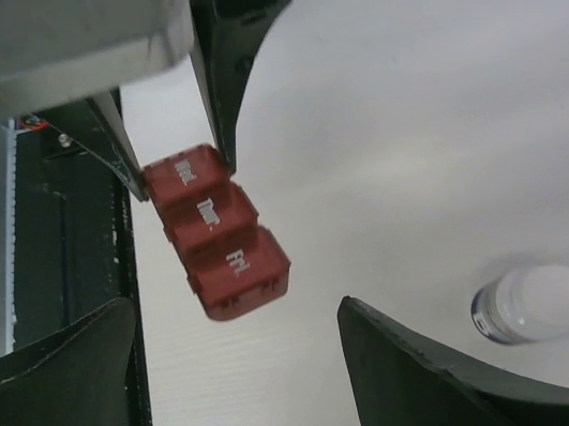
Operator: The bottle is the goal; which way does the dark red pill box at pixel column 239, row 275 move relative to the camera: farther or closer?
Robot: farther
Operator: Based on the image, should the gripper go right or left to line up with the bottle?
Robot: right
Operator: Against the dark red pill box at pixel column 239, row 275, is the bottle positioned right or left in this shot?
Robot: right
